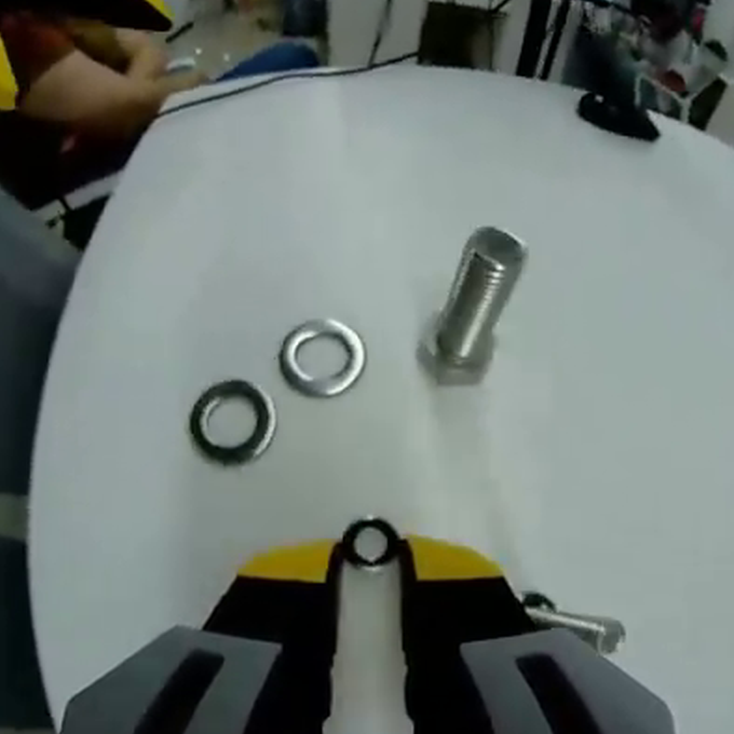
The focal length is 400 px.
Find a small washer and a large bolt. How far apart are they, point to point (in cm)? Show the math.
Small washer: at (332, 386), depth ≈ 15.8 cm
Large bolt: at (457, 349), depth ≈ 14.5 cm
Offset across the image ≈ 4.9 cm
Depth offset = 15.8 - 14.5 = 1.3 cm
Distance = √(offset across the image² + depth offset²) = √(4.9² + 1.3²) = 5.1 cm
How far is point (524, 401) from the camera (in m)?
0.15
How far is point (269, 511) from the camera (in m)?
0.14
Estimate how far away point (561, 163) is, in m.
0.24
